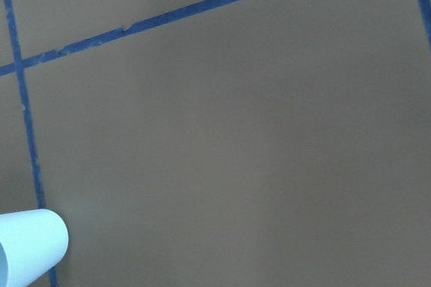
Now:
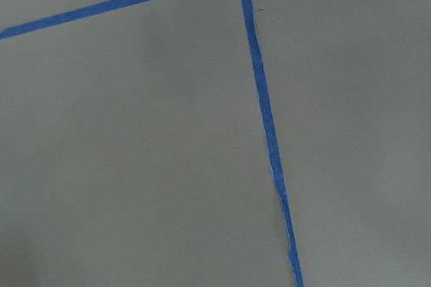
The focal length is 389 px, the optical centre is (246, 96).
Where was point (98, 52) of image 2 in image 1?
[242, 41]
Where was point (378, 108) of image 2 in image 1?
out of view
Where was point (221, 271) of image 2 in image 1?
[401, 283]
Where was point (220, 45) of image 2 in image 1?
[388, 22]
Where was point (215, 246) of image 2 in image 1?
[392, 253]
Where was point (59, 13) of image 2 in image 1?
[196, 1]
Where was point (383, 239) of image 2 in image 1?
out of view
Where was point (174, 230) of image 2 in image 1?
[340, 236]
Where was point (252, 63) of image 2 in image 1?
[429, 39]
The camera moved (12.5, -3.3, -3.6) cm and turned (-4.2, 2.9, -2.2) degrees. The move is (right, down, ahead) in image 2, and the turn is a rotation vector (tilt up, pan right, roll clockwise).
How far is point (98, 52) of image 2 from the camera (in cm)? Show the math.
In image 1: (242, 41)
Lens distortion: small
Without the rotation = (242, 41) rotated by (4.2, -2.9, 2.2) degrees = (225, 11)
Disparity in x = 225 − 98 = 127 px
Pixels from centre = 225 − 246 = -21 px
Depth = (focal length × move right − pixels from centre × move ahead) / disparity = (389 × 12.5 − (-21) × (-3.6)) / 127 = (4862.5 − 75.6) / 127 = 4786.9 / 127 = 37.7 cm
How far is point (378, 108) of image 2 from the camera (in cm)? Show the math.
In image 1: out of view, so can't triangulate
Depth ≈ 32.7 cm
